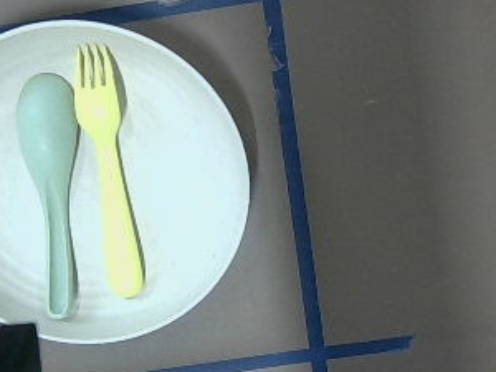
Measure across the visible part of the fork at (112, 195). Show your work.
True span: about 15.8 cm
Edge pixels: (87, 44), (129, 297)
Apparent span = sqrt((129 - 87)^2 + (297 - 44)^2) = 256 px
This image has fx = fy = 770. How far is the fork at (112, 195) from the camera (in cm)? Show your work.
Distance = focal length * true span / apparent span = 770 * 15.8 / 256 = 47.5 cm
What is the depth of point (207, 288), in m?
0.47
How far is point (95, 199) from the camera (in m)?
0.48
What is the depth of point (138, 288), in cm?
48.1
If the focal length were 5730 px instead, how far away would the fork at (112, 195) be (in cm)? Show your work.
Distance = focal length * true span / apparent span = 5730 * 15.8 / 256 = 353.6 cm
